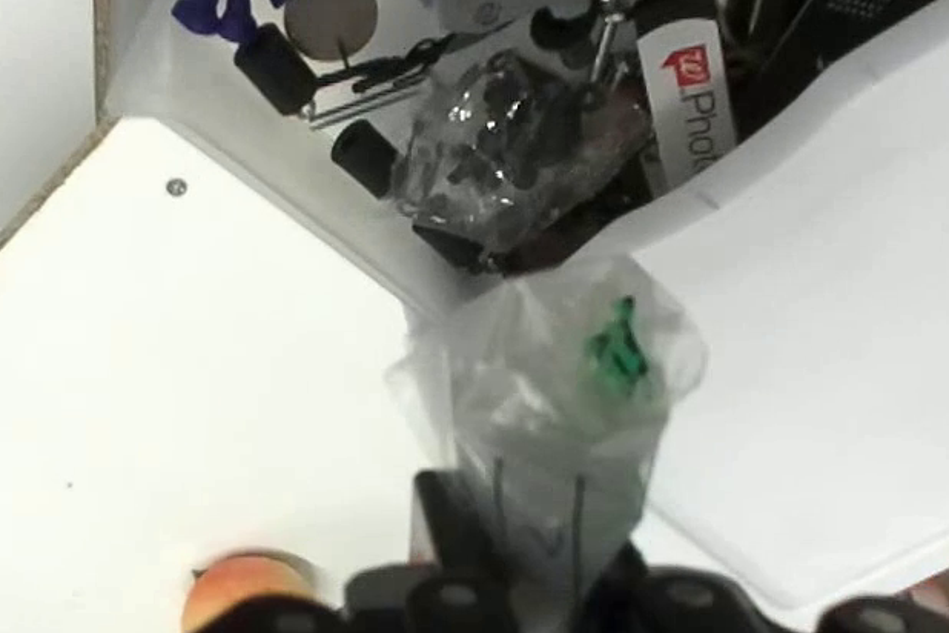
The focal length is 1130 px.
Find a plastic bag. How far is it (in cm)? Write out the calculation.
Position in the image: (582, 403)
Endpoints: (473, 489), (705, 353)
Size in pixels = sqrt((705 - 473)^2 + (489 - 353)^2) = 269 px
Actual size ≈ 3.7 cm
Depth = focal length * actual size / size in pixels = 1130 * 3.7 / 269 = 15.5 cm
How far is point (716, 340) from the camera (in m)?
0.271
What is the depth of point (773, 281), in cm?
25.8
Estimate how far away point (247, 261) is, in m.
0.449
